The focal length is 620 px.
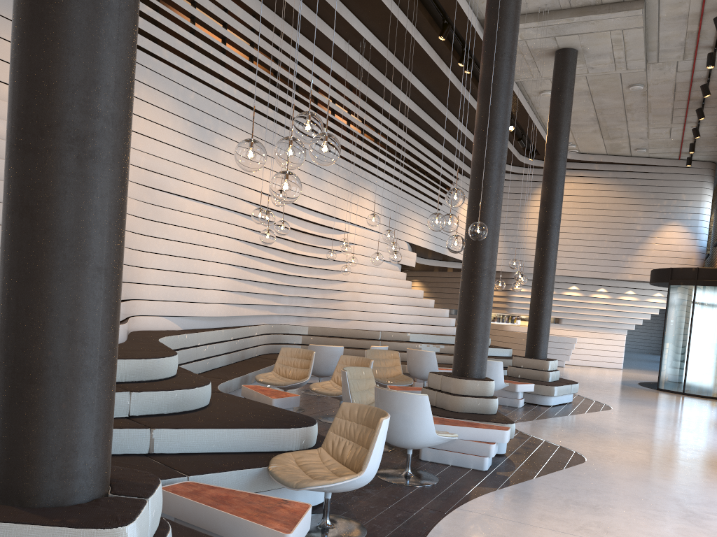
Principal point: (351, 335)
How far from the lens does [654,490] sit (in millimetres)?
5421

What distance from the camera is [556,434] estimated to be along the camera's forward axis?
7.65 metres

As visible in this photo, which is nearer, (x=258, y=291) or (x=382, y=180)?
(x=258, y=291)

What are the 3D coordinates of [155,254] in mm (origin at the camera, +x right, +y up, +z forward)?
(-2239, 929, 7069)

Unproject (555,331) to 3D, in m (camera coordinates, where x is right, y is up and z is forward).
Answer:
(6.42, 0.11, 19.40)

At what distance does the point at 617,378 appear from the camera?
16067 mm

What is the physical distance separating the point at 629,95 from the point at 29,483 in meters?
13.8

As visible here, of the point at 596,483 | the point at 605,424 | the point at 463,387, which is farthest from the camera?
the point at 605,424

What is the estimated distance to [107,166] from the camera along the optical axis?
1.98m

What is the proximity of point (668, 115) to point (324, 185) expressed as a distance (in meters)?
8.54

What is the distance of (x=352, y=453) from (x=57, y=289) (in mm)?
2465

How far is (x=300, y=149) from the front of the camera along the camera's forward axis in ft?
10.4

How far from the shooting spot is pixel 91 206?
1948 millimetres

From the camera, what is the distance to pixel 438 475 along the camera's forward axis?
5.37m

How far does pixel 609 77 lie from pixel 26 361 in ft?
41.7

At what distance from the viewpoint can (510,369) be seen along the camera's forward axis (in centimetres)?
1081

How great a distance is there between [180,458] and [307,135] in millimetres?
2093

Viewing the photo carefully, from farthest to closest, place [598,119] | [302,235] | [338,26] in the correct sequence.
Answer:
1. [598,119]
2. [302,235]
3. [338,26]

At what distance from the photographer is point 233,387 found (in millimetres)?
7628

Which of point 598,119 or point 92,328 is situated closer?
point 92,328

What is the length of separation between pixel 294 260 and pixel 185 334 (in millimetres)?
3734

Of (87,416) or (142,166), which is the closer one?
(87,416)

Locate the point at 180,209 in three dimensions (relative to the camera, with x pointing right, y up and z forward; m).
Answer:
(-2.04, 1.50, 7.37)
